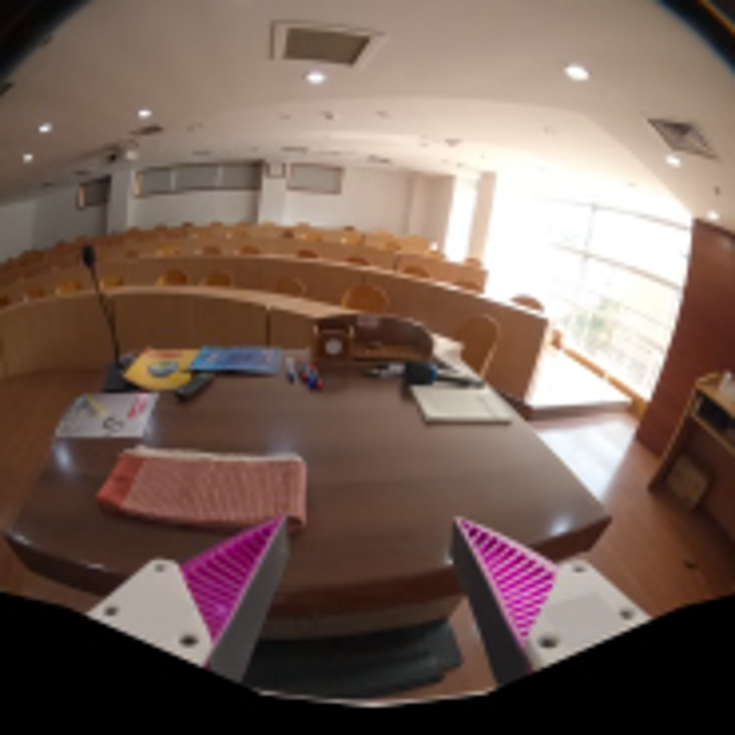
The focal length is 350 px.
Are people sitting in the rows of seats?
No, the seats look empty.

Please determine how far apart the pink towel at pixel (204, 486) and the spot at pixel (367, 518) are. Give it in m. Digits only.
0.29

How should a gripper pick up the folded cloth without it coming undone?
Grip it firmly through all its layers and lift it slowly while keeping it level.

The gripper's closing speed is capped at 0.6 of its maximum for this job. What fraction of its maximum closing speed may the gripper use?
It may use up to 0.6 of its maximum closing speed.

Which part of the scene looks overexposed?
The large windows on the right look washed out by bright daylight.

